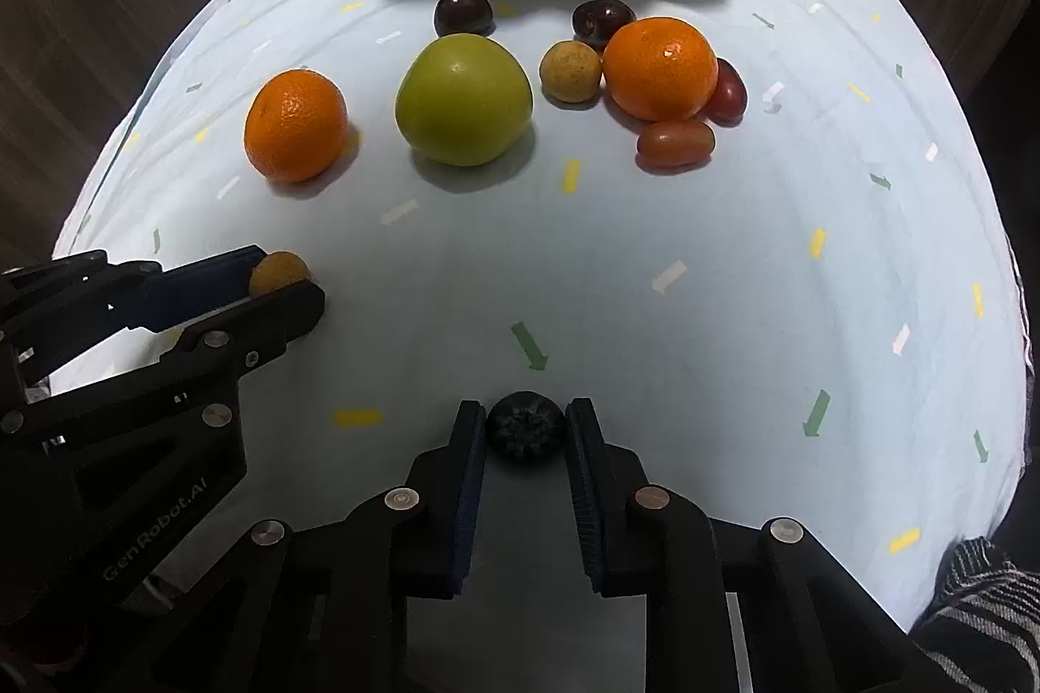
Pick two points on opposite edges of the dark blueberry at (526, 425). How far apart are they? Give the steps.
Real size ≈ 1.9 cm
Edges: (512, 459), (540, 395)
Apparent size = √((540 - 512)² + (459 - 395)²) = 70 px
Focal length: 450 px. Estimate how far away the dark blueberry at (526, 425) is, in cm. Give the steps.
Distance from the camera = focal length · real size / apparent size = 450 · 1.9 / 70 = 12.2 cm
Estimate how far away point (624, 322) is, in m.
0.14
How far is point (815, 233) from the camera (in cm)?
14.1
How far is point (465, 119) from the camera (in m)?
0.14
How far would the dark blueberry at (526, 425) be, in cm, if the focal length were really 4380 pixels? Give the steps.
Distance from the camera = focal length · real size / apparent size = 4380 · 1.9 / 70 = 118.9 cm
